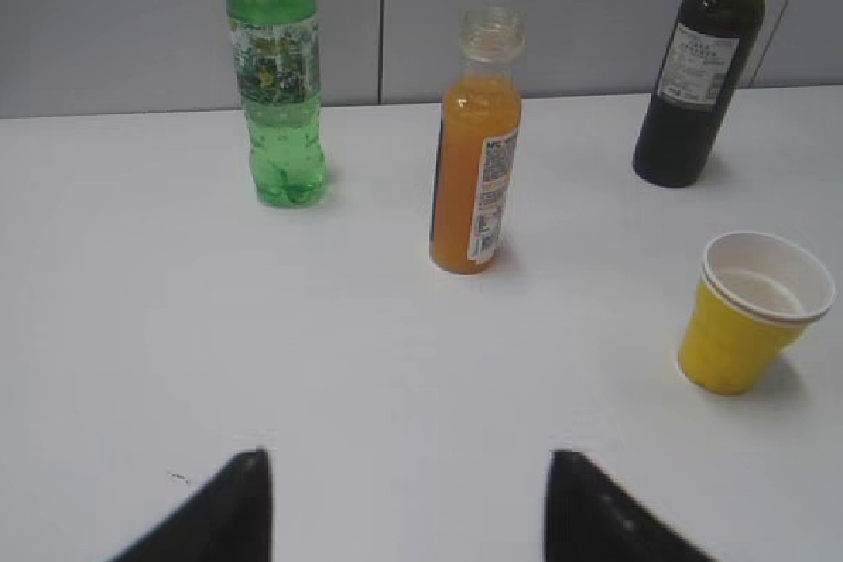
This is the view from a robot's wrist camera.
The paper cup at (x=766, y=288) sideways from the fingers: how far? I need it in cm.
Probably 22.1 cm to the right.
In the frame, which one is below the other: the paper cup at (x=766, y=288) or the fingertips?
In the frame, the fingertips are below the paper cup at (x=766, y=288).
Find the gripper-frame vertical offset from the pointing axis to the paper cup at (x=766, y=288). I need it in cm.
It's 6.0 cm down.
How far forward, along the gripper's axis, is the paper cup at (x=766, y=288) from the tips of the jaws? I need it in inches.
Approximately 12.0 in.
